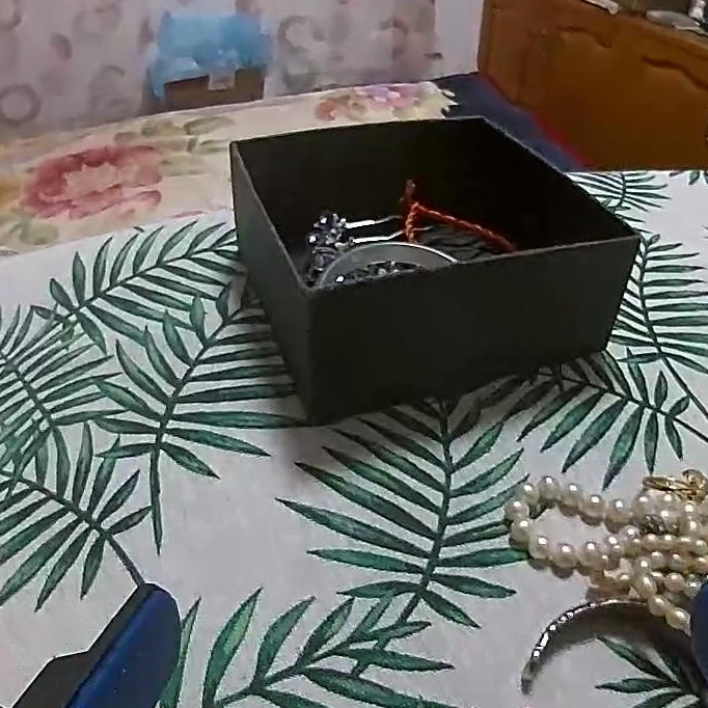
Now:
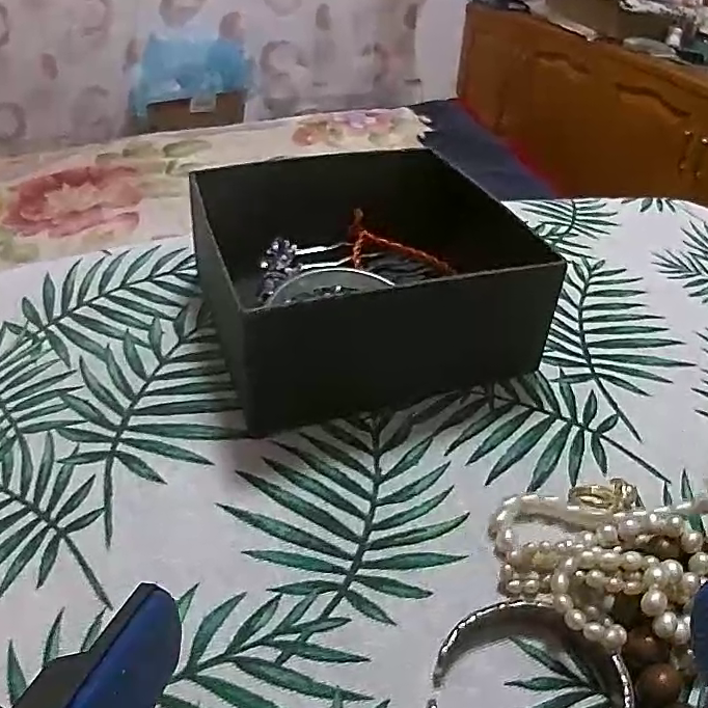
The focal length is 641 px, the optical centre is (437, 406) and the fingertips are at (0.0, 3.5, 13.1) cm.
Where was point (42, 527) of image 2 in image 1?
[83, 529]
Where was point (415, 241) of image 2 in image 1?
[469, 214]
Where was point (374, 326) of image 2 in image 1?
[438, 304]
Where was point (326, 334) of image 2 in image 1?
[389, 313]
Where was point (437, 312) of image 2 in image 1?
[504, 289]
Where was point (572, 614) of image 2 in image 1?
[660, 610]
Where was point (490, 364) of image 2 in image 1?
[558, 344]
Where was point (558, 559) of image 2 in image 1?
[641, 553]
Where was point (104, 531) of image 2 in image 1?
[153, 531]
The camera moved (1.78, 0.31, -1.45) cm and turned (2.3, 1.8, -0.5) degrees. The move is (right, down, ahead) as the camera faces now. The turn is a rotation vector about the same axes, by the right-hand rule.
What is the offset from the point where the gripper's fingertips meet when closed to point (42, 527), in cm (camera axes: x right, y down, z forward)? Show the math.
In image 1: (83, 529)
Lens distortion: too large to triangulate
Estimated depth ≈ 18.5 cm
Right of the camera ≈ -13.5 cm
Down from the camera ≈ 4.1 cm
From the fingertips = (right, down, depth) − fingertips = (-13.5, 4.1, 18.5) − (0.0, 3.5, 13.1) = (-13.5, 0.6, 5.4) cm
Is that point where the fingertips would close? no
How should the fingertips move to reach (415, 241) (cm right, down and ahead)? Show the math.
In image 1: (469, 214)
Lens distortion: small
Without the rotation = (469, 214) rotated by (-2.3, -1.8, 0.5) degrees = (450, 242)
Disparity in x = 450 − 415 = 35 px
Pixels from centre = 450 − 437 = 13 px
Depth = (focal length × move right − pixels from centre × move ahead) ÷ disparity = (641 × 1.78 − 13 × (-1.45)) ÷ 35 = (1140.98 − (-18.85)) ÷ 35 = 1159.83 ÷ 35 = 33.1 cm
Right of the camera ≈ -1.2 cm
Down from the camera ≈ -8.7 cm
From the fingertips = (right, down, depth) − fingertips = (-1.2, -8.7, 33.1) − (0.0, 3.5, 13.1) = (-1.2, -12.2, 20.0) cm
Is that point where the fingertips would close? no
